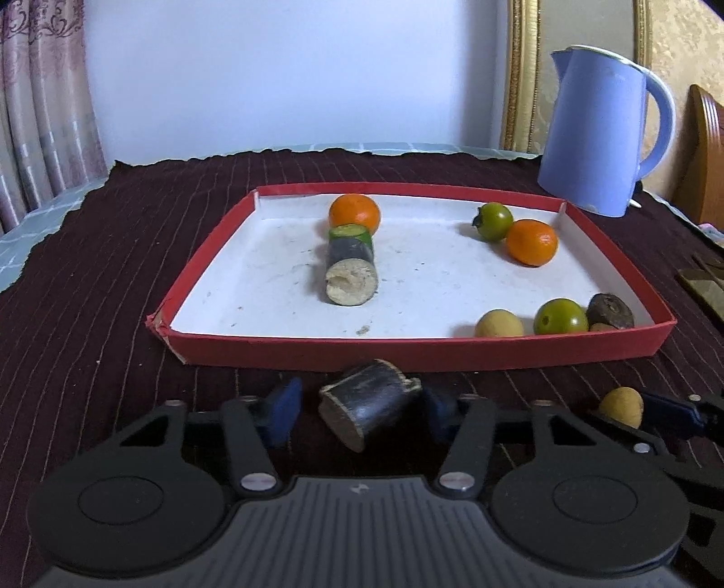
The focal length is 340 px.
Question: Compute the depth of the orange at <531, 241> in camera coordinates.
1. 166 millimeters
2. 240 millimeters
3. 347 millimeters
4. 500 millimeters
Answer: 2

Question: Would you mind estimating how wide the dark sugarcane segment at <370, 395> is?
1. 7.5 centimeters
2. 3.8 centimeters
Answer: 2

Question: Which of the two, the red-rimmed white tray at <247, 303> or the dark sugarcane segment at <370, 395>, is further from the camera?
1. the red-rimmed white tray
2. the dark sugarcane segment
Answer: 1

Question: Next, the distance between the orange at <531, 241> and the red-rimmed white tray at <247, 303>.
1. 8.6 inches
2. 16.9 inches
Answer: 1

